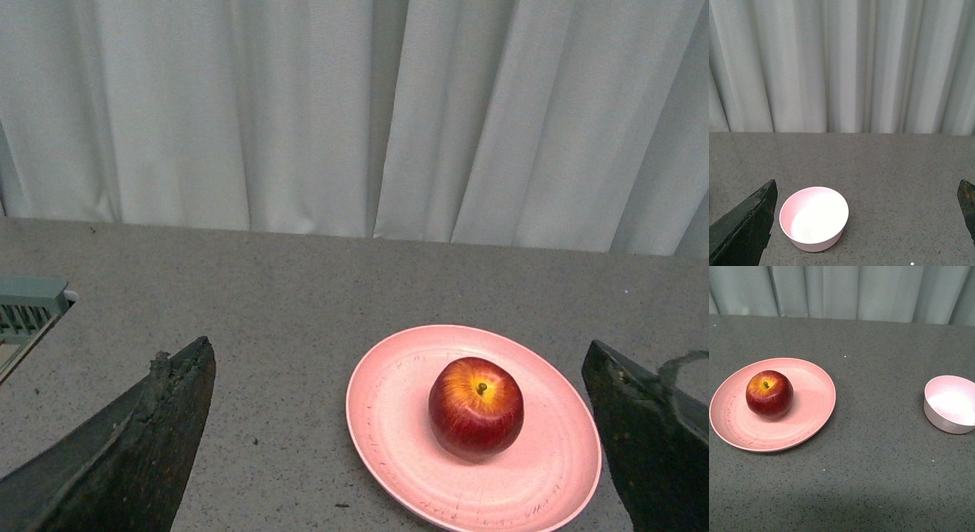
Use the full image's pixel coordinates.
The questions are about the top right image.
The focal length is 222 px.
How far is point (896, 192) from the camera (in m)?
0.495
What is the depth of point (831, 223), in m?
0.421
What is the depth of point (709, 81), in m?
0.635
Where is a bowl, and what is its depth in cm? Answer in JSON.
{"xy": [814, 218], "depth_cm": 43.8}
